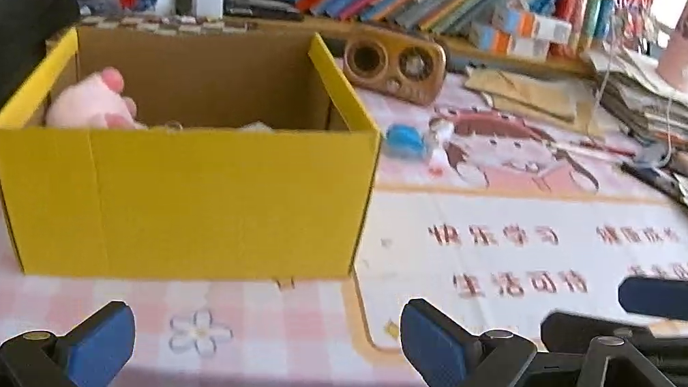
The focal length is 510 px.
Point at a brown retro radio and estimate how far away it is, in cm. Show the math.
Pixel: (395, 63)
Edge pixels: (345, 48), (444, 77)
Size in pixels = √((444 - 345)² + (77 - 48)²) = 103 px
True size ≈ 13.7 cm
Depth = focal length · true size / size in pixels = 510 · 13.7 / 103 = 67.8 cm
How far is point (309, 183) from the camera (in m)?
0.31
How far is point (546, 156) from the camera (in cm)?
57.1
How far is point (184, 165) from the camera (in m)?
0.29
